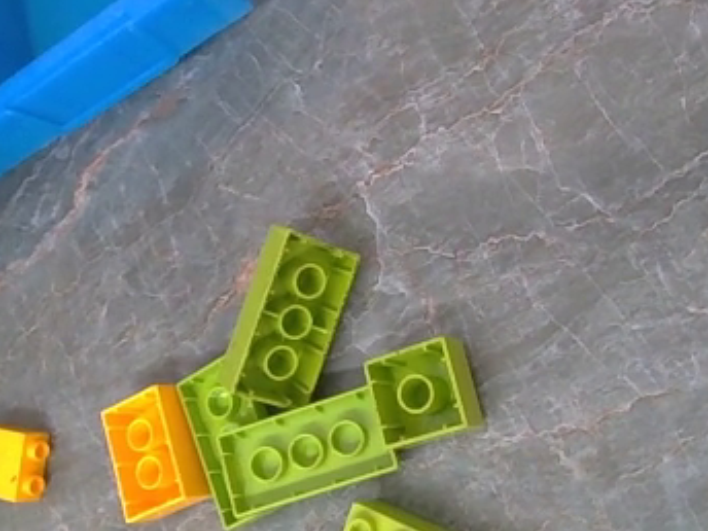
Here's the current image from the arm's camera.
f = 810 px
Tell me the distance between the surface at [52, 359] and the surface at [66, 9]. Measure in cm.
18 cm
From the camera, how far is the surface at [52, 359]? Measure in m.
0.39 m or so.
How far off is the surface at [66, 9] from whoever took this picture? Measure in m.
It's 0.42 m away.
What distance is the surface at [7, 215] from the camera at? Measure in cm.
The camera is 42 cm from the surface at [7, 215].
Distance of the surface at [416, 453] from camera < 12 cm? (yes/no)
No.
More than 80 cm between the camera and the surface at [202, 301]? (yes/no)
No.
